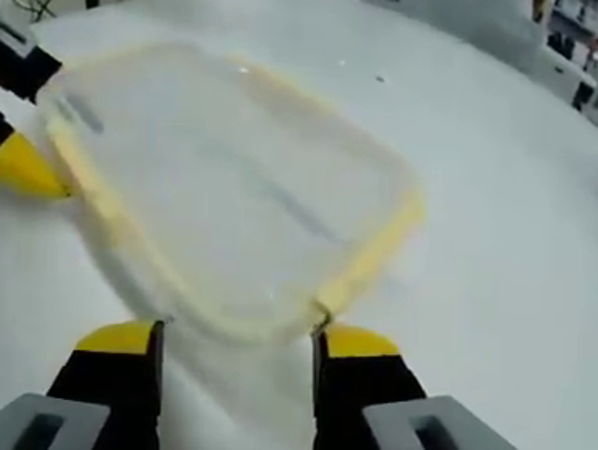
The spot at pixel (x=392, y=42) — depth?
53.3 cm
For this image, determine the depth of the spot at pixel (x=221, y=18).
45.6 cm
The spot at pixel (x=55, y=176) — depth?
14.4 cm
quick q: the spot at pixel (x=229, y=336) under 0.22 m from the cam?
yes
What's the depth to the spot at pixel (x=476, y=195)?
26.1 cm
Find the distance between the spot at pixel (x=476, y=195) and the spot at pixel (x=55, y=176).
30.0 cm
